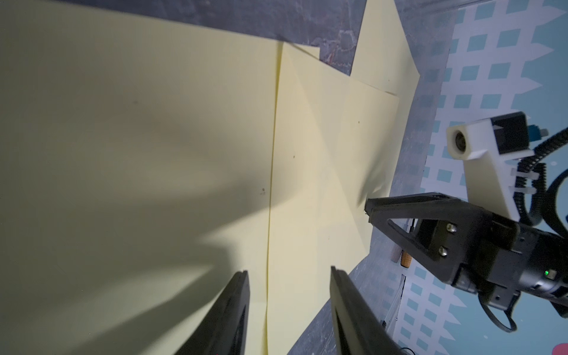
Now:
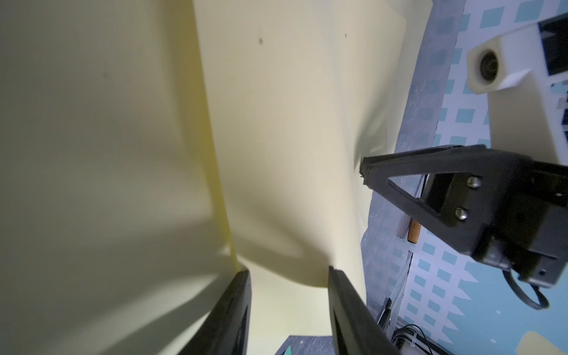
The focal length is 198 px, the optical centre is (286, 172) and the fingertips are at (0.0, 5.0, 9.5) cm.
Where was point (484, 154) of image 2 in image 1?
[458, 207]
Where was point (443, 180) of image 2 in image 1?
[429, 224]
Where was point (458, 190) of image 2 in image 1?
[440, 233]
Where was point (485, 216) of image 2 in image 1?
[459, 254]
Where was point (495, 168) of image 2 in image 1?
[466, 218]
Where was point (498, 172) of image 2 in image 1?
[468, 222]
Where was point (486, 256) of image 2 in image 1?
[458, 282]
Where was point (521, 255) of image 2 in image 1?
[484, 284]
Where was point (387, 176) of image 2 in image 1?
[387, 217]
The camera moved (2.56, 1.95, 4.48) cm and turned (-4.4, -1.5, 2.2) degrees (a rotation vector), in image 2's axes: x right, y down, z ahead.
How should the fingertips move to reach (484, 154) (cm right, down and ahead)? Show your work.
In image 1: (458, 207)
Lens distortion: small, but non-square pixels can throw off triangulation
Depth ≈ 11.9 cm
Right of the camera = (x − centre x) × depth ÷ focal length = (484 − 286) × 11.9 ÷ 198 = 11.9 cm
Down from the camera = (y − centre y) × depth ÷ focal length = (154 − 172) × 11.9 ÷ 198 = -1.1 cm
Offset = (right, down, depth) − fingertips = (11.9, -1.1, 11.9) − (0.0, 5.0, 9.5) = (11.9, -6.1, 2.4) cm
Between the fingers? no
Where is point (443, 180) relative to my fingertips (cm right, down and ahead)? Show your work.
In image 1: (429, 224)
Lens distortion: small, but non-square pixels can throw off triangulation
Depth ≈ 14.5 cm
Right of the camera = (x − centre x) × depth ÷ focal length = (443 − 286) × 14.5 ÷ 198 = 11.5 cm
Down from the camera = (y − centre y) × depth ÷ focal length = (180 − 172) × 14.5 ÷ 198 = 0.6 cm
Offset = (right, down, depth) − fingertips = (11.5, 0.6, 14.5) − (0.0, 5.0, 9.5) = (11.5, -4.4, 5.0) cm
Between the fingers? no
